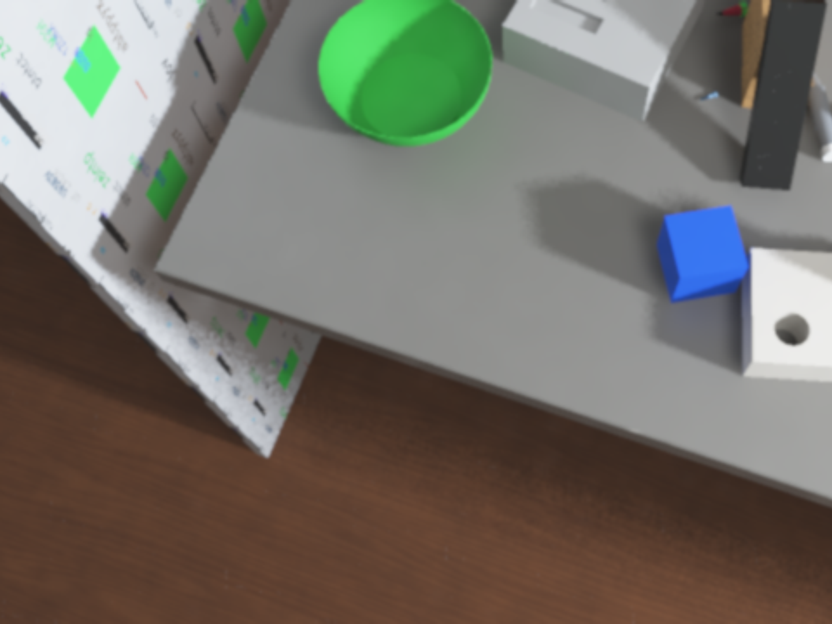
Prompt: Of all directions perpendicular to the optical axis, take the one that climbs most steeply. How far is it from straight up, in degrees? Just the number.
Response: 69

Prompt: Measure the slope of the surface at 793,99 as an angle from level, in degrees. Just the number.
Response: 50

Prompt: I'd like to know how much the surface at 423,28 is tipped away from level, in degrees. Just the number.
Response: 56

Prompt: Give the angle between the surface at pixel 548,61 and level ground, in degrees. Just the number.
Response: 90

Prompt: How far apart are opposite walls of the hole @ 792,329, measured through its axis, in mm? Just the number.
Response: 31

